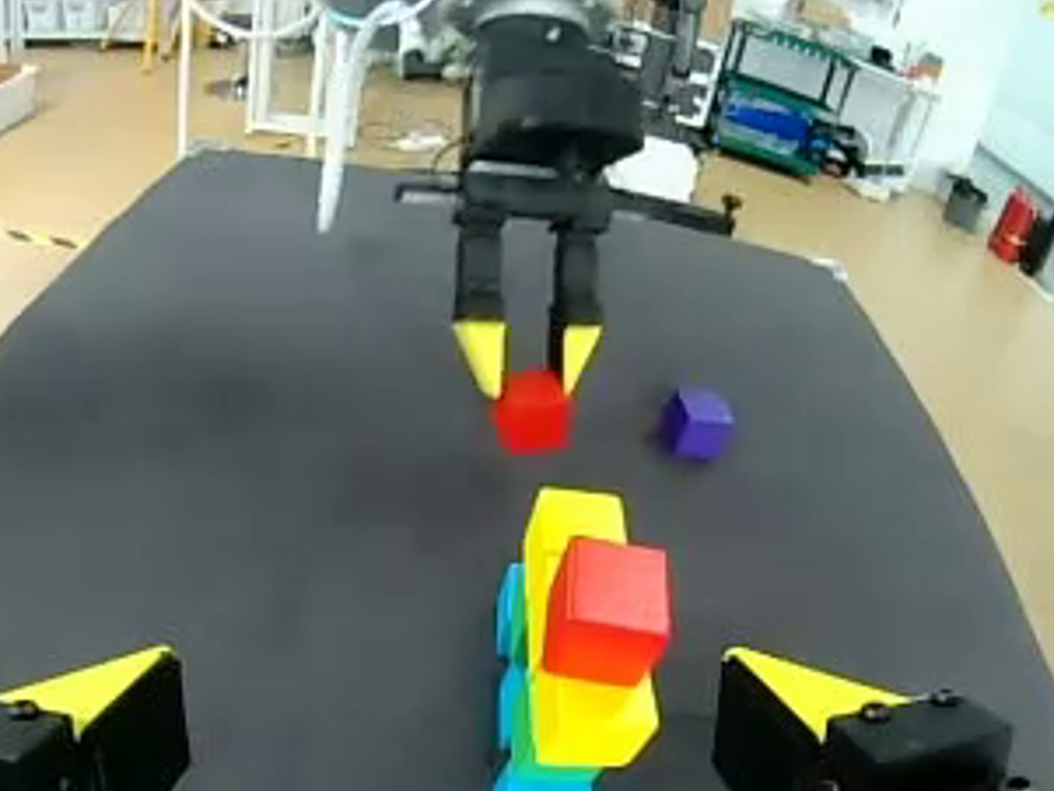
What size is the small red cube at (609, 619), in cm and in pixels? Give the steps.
Actual size ≈ 3.8 cm
Endpoints: (601, 679), (620, 547)
Size in pixels = √((620 - 601)² + (679 - 547)²) = 133 px
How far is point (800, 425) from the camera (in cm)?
47.4
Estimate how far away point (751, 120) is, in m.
3.61
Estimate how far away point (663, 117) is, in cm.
240.3
